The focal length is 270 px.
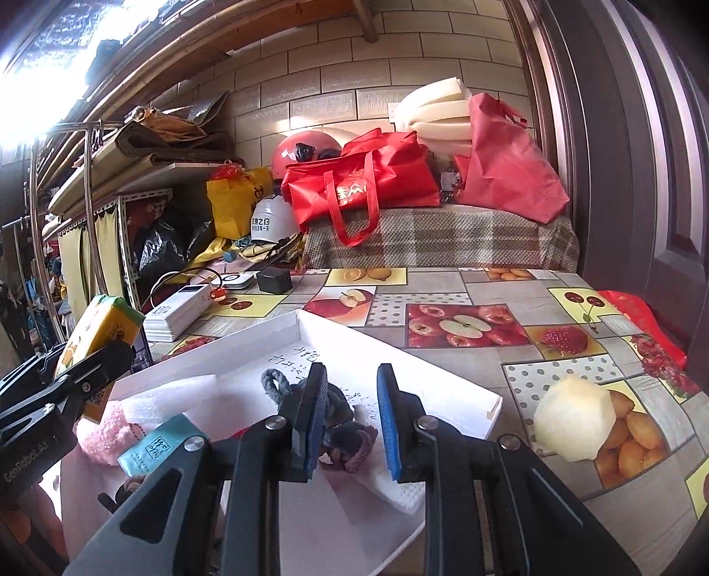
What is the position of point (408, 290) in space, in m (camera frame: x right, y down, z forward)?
(0.099, -0.017, 0.471)

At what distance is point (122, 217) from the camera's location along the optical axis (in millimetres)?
743

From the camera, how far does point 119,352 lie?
10.5 centimetres

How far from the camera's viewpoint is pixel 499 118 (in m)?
0.495

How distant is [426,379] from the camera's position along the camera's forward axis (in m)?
0.208

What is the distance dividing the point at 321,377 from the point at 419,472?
5.4cm

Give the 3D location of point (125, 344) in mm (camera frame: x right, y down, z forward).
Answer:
(-124, 24, 111)

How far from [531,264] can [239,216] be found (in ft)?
2.920

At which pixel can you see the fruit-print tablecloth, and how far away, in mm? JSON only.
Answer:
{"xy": [465, 284], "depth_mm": 465}

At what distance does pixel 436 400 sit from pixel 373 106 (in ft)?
3.346

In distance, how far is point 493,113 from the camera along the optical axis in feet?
1.619

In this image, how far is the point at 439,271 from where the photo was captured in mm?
523

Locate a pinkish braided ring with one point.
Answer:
(355, 448)

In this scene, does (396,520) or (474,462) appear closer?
(474,462)

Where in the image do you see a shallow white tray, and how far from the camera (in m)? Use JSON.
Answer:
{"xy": [397, 355], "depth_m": 0.227}

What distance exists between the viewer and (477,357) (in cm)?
27.5

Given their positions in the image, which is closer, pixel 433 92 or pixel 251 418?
pixel 251 418

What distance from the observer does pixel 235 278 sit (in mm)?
563

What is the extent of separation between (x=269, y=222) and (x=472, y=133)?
0.648 metres

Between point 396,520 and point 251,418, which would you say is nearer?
point 396,520
